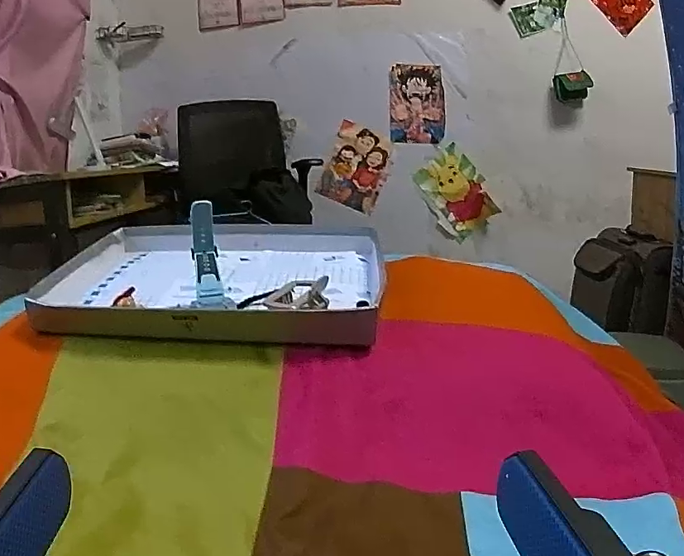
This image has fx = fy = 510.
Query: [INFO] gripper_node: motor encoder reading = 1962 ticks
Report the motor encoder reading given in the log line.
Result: The motor encoder reading is 1962 ticks.
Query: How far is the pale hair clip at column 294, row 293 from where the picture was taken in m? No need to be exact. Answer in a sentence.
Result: Measured from the camera, the pale hair clip at column 294, row 293 is 0.45 metres away.
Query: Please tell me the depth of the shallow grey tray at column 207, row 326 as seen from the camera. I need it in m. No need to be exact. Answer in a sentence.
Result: The camera depth at the shallow grey tray at column 207, row 326 is 0.42 metres.
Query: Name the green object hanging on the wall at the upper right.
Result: A small green bag
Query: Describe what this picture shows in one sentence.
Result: A shallow box holding a light-blue watch and a few small items sits on a colourful blanket, with a black office chair, a desk and a wall of pictures behind it.
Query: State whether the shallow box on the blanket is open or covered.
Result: Open
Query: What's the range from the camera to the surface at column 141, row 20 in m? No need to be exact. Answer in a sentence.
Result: In this image, the depth of the surface at column 141, row 20 is roughly 2.11 metres.
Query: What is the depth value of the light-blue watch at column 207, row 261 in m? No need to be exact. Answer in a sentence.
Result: The camera depth at the light-blue watch at column 207, row 261 is 0.44 metres.
